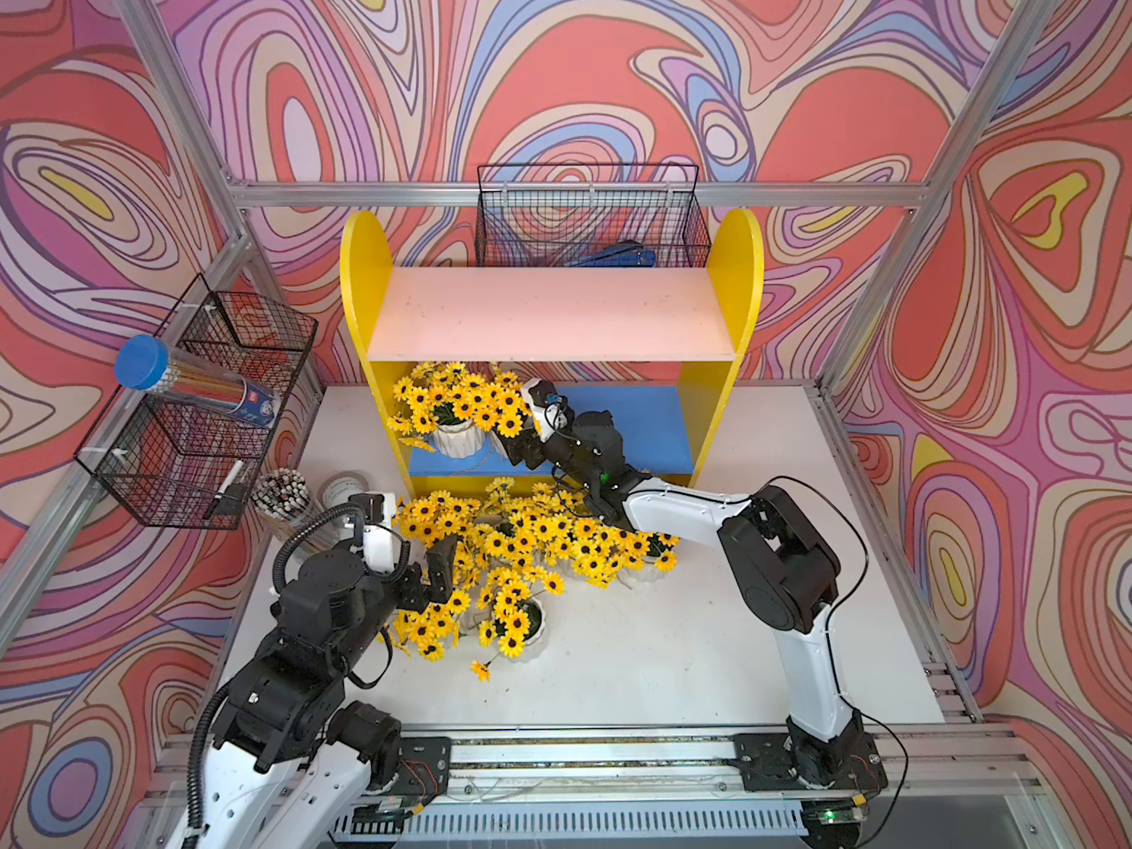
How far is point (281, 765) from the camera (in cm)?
44.3
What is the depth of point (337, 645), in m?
0.51
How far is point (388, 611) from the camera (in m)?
0.57
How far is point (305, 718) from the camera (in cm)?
45.4
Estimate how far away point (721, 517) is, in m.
0.58
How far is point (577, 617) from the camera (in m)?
0.89
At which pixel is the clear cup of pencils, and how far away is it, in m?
(284, 499), 0.816 m
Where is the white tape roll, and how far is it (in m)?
(336, 488), 1.020 m
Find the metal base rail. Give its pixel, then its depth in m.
(512, 786), 0.738 m
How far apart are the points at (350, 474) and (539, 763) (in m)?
0.61
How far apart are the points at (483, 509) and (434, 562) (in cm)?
26.7
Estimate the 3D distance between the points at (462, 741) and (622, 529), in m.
0.39
